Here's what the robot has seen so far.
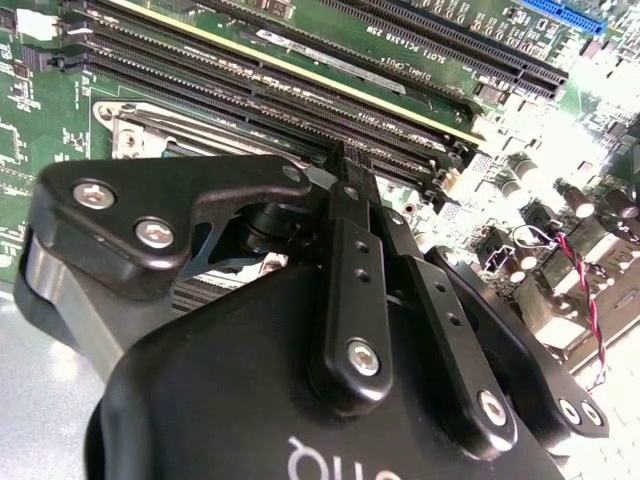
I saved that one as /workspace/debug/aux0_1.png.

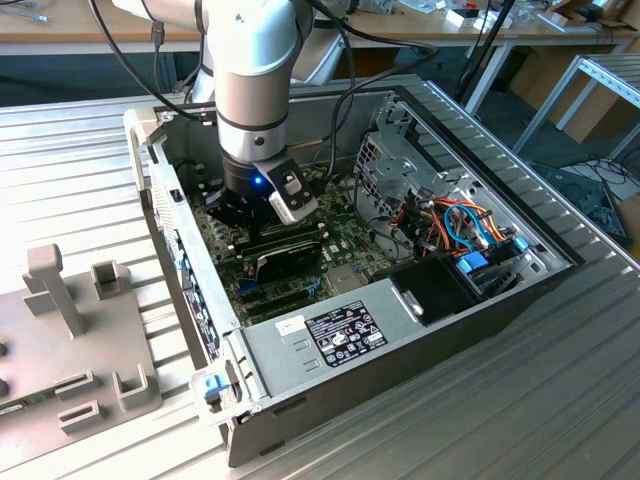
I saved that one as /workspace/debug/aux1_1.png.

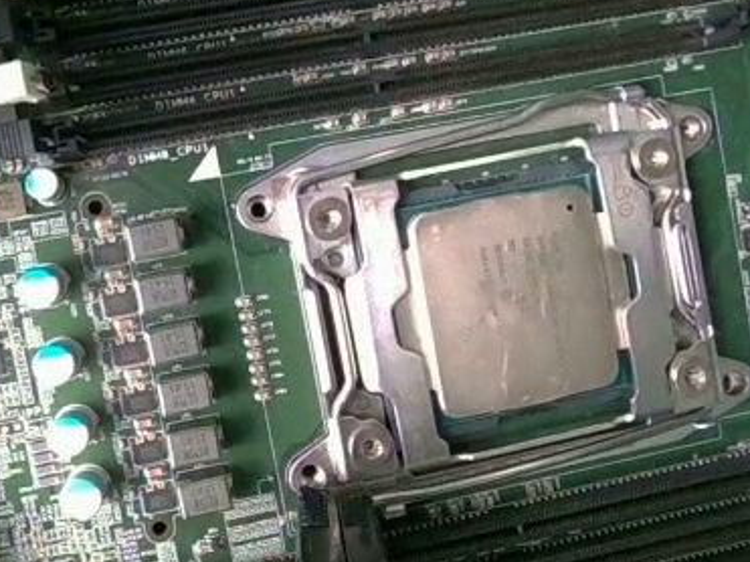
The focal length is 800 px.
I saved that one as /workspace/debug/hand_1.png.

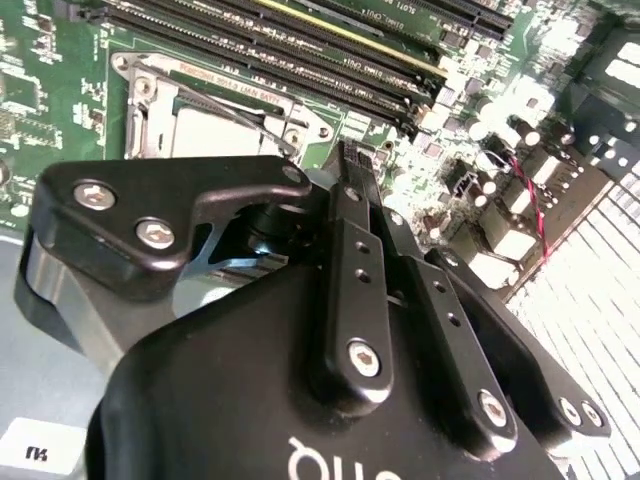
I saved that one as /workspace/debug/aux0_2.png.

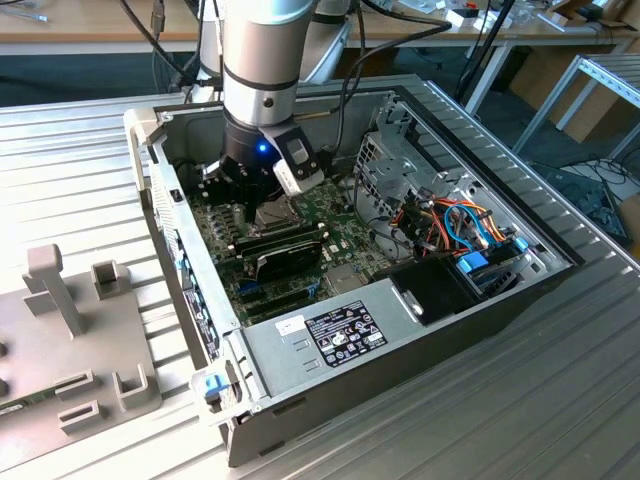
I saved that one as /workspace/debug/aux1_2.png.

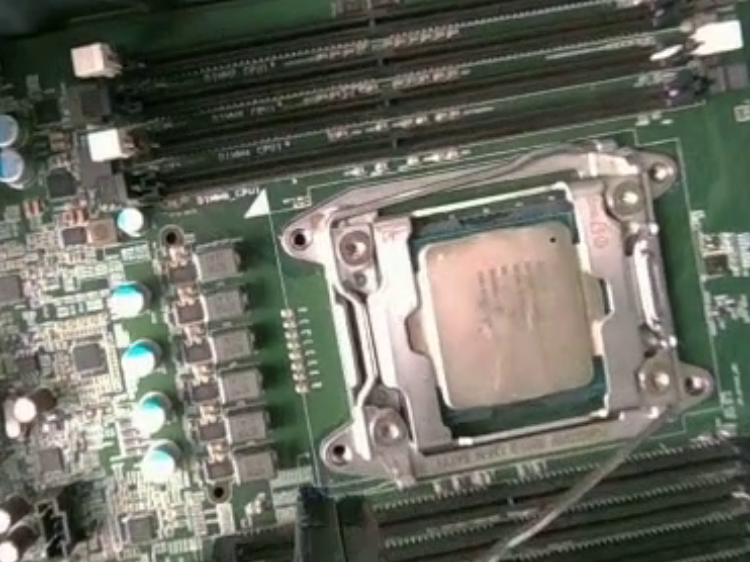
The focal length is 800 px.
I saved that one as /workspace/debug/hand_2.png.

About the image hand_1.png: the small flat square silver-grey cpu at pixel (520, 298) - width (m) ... 0.041
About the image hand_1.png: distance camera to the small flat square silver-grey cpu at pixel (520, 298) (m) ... 0.163
